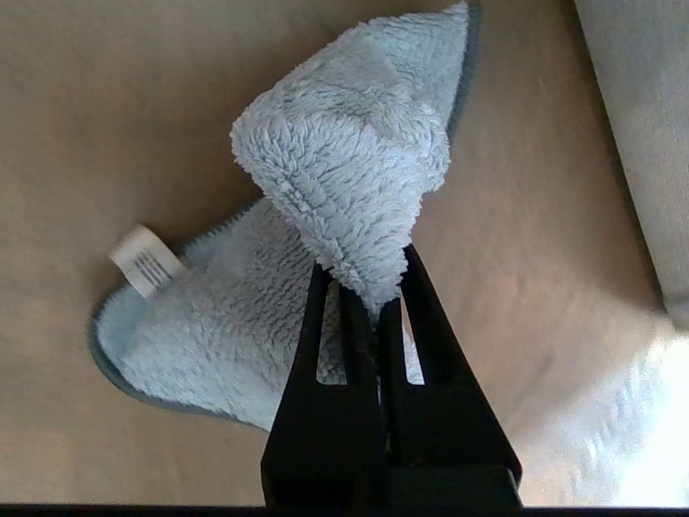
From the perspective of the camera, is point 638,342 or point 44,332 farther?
point 638,342

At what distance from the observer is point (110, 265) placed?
189 millimetres

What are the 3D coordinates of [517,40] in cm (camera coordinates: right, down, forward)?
(9.0, -11.3, 24.6)

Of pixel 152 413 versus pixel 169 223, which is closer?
pixel 169 223

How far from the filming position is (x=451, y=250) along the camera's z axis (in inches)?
11.00

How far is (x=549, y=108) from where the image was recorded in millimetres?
273

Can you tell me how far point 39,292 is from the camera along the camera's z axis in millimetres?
179

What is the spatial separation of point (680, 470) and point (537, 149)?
581mm

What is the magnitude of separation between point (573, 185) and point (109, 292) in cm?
27.9

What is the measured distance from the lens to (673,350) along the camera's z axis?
470mm

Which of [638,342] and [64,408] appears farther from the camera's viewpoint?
[638,342]

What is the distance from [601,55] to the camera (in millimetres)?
256

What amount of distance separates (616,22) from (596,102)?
2.24 inches

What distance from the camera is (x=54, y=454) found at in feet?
0.685

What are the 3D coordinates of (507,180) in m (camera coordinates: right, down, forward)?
(0.096, -0.046, 0.279)

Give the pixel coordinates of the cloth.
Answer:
[339, 158]

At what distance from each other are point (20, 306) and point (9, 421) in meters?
0.056

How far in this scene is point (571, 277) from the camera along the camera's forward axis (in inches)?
13.58
